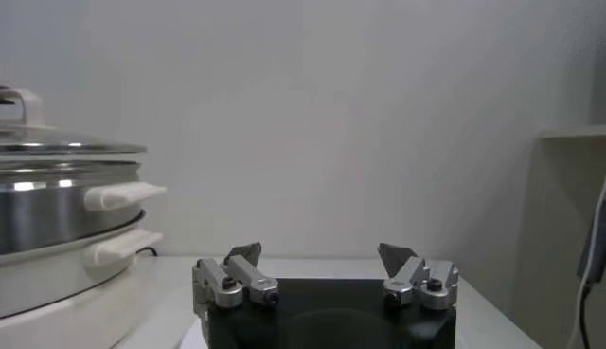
Input: What's the range from the camera to point <95, 186> (inches)?
Output: Estimated at 12.8in.
Input: What's the spatial distance between point <319, 133> and point <523, 79> (inches)?
Output: Roughly 17.1in in a straight line.
Input: what is distance of point <485, 41> to the camera
Report lengths in inches.
Output: 24.8in or so.
Input: Quick one: depth of point <347, 66> (inches)?
Output: The camera is 25.3in from point <347, 66>.
Input: How far does the camera sit from point <319, 133> (inches)?
Output: 25.9in.
Input: What's the depth of point <235, 136> in this frame (inches)?
Output: 26.2in or so.
